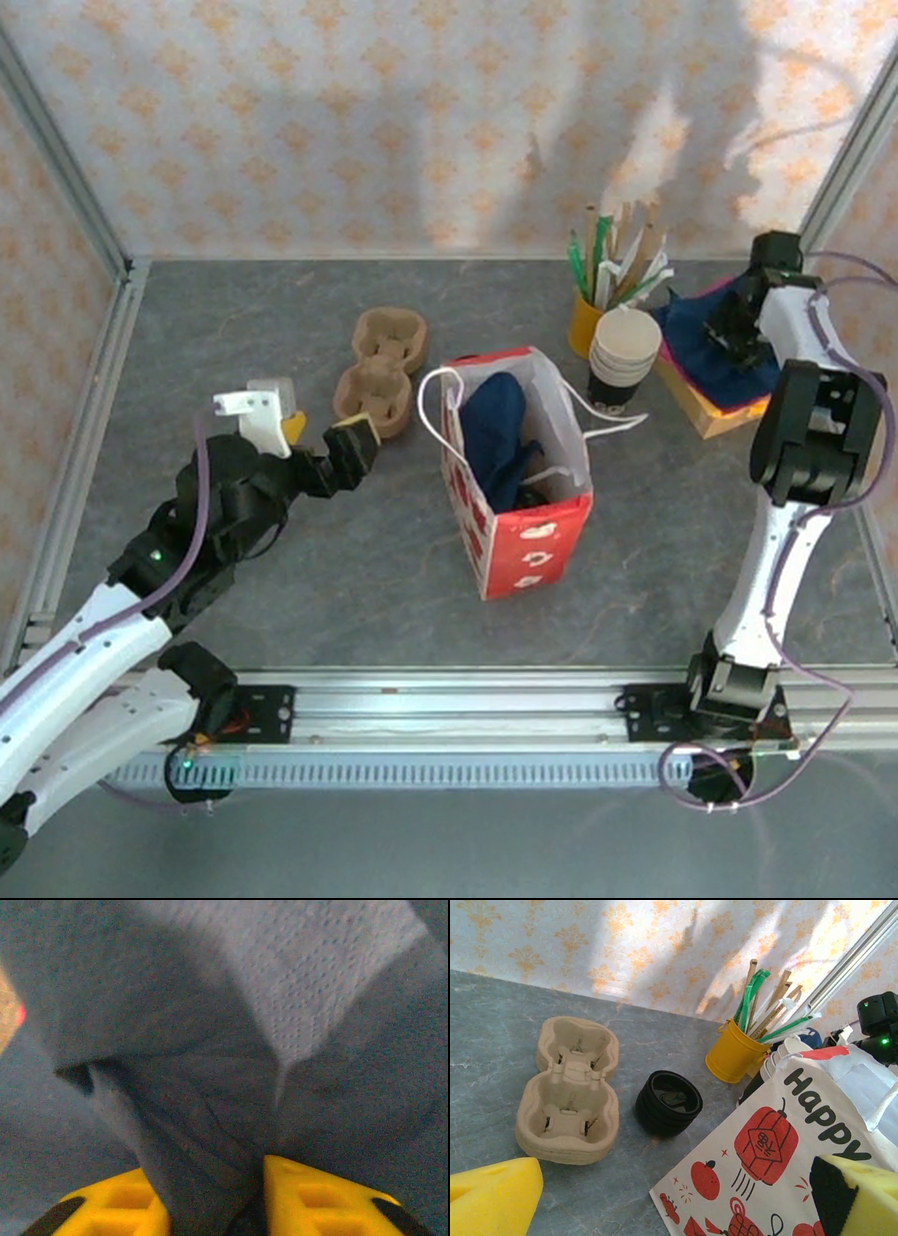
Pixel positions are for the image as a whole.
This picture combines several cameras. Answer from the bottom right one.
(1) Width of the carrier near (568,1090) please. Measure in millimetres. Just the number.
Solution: 102
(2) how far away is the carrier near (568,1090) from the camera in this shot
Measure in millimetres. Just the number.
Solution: 334
